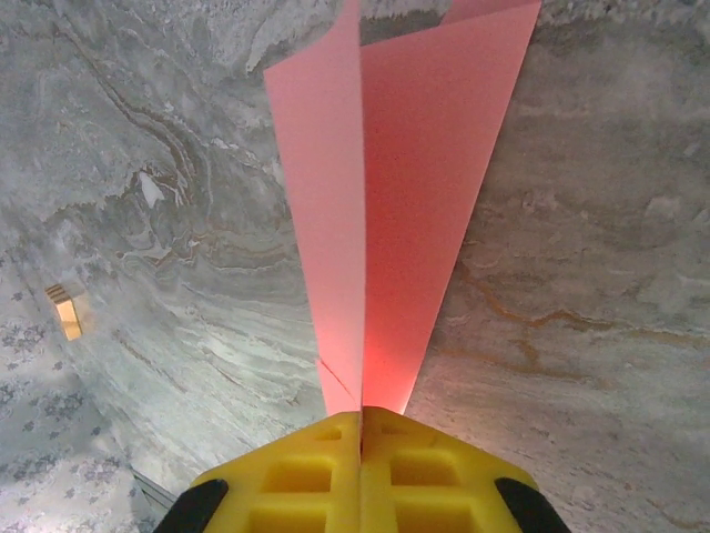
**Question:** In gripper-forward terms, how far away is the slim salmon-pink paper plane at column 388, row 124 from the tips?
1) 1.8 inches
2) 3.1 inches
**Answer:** 1)

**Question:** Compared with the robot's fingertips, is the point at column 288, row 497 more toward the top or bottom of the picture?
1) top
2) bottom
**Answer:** 2)

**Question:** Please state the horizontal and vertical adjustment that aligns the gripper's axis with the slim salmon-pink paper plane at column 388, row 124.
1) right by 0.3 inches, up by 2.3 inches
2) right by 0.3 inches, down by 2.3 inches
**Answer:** 1)

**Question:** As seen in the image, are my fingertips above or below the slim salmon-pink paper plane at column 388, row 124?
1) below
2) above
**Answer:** 1)

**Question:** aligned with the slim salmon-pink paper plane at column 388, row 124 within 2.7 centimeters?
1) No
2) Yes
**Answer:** 1)

